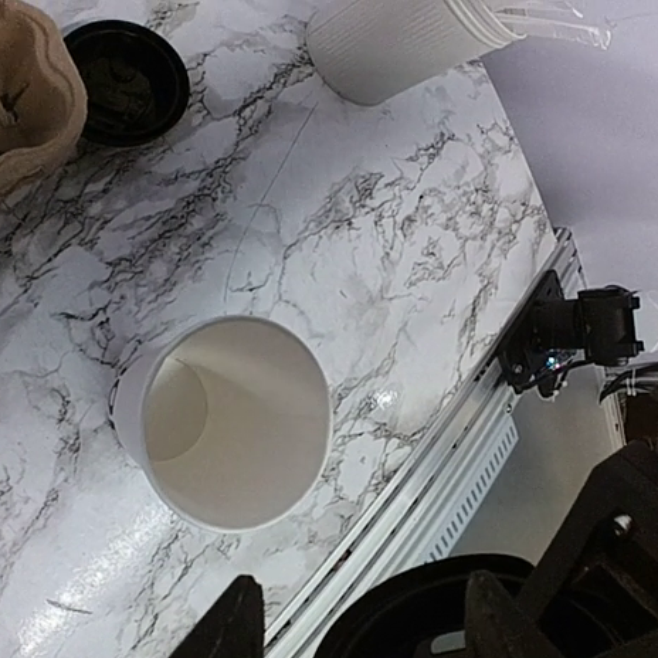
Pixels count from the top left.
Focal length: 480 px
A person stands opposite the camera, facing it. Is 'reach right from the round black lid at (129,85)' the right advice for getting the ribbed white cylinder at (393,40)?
No.
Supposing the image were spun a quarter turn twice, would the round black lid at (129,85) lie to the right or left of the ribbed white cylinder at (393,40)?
Right.
